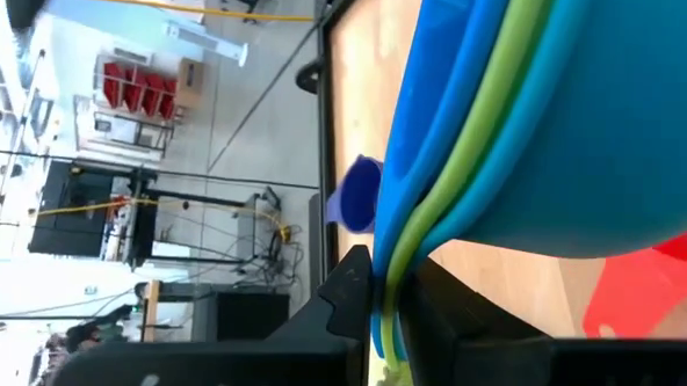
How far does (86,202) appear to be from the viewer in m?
2.800

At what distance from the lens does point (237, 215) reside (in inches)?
145.16

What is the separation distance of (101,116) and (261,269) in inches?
103.11

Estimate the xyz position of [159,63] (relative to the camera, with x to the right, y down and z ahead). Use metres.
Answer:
(-2.151, -1.520, 4.440)

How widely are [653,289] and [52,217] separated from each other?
132.41 inches

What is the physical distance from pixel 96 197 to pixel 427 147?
3336 mm

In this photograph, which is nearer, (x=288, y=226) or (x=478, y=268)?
(x=478, y=268)

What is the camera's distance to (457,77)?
2.45 inches

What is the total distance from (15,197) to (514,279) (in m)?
4.410

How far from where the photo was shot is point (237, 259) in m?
3.463

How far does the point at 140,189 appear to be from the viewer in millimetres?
2987

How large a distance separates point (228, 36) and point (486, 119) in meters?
5.330

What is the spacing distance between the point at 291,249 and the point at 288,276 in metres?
0.201

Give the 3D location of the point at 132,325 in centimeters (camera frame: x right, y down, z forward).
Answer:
(-155.8, 98.0, 276.1)

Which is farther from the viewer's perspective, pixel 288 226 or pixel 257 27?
pixel 257 27

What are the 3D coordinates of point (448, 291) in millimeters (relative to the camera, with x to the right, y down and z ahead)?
(21, 20, 74)

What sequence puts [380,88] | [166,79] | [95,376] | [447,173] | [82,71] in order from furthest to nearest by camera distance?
[166,79], [82,71], [380,88], [447,173], [95,376]

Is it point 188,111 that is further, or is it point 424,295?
point 188,111

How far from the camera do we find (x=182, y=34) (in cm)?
432.4

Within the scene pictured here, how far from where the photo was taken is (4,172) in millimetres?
3447

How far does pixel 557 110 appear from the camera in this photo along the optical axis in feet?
0.206

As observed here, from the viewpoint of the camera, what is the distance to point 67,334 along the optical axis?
2715 millimetres

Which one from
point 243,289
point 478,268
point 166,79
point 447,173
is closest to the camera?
point 447,173
